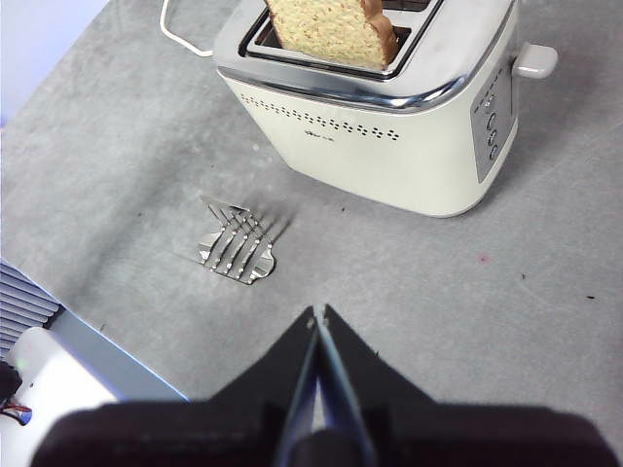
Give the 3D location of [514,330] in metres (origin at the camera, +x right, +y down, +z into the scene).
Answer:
(0.168, 0.085, 0.380)

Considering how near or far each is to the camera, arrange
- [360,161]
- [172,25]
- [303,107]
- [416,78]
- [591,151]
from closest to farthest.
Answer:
[416,78]
[303,107]
[360,161]
[591,151]
[172,25]

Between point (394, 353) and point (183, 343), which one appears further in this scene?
point (183, 343)

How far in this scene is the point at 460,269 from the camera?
42.1 centimetres

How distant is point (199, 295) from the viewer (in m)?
0.522

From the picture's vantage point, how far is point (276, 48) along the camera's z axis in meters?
0.389

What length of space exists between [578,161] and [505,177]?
6.6cm

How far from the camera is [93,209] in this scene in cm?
66.5

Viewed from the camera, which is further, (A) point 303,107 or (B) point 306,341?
(A) point 303,107

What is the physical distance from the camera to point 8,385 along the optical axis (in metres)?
0.605

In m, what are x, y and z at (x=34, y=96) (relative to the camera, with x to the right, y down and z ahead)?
(-0.581, -0.277, 0.899)

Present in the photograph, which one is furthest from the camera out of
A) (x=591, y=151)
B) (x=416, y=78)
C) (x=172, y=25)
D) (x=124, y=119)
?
(x=172, y=25)

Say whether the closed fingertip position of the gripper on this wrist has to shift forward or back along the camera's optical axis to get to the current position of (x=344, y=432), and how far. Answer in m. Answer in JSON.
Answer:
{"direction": "back", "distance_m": 0.040}

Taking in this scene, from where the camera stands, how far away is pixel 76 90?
84.3 centimetres

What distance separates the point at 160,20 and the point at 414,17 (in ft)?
2.255

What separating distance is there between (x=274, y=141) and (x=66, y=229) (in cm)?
39.5

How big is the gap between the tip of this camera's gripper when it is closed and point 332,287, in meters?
0.341

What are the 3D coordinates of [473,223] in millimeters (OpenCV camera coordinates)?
(153, -9, 437)

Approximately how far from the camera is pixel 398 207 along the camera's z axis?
456mm

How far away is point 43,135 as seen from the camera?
0.814 meters

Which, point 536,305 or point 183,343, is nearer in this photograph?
point 536,305

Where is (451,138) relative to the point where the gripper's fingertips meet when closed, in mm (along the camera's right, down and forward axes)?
(98, -100, 208)

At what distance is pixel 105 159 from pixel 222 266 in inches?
13.17

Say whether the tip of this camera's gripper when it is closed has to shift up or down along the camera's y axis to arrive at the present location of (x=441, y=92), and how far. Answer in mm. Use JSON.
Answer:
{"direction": "up", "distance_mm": 123}

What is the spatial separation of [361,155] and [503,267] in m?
0.168

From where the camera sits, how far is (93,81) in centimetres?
83.6

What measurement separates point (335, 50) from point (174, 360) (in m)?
0.368
